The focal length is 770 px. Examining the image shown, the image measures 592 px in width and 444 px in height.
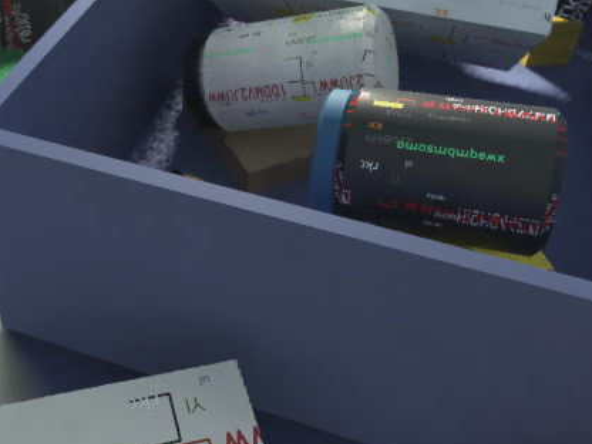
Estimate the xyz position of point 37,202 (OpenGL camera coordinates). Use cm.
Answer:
(-14.1, 1.0, -40.9)

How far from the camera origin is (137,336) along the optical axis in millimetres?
471

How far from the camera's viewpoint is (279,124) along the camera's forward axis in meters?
0.589

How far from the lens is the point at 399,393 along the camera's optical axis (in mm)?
439

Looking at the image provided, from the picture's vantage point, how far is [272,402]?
0.480 metres

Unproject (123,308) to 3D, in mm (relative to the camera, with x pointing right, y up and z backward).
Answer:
(-103, -51, -455)

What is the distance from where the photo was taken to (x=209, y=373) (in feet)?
1.355

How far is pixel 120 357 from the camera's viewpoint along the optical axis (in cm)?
49.3

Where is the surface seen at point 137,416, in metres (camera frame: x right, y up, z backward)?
(-0.081, -0.099, -0.390)

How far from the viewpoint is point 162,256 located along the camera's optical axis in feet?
1.352

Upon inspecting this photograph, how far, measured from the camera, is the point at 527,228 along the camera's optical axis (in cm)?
44.4

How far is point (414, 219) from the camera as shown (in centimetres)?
46.0
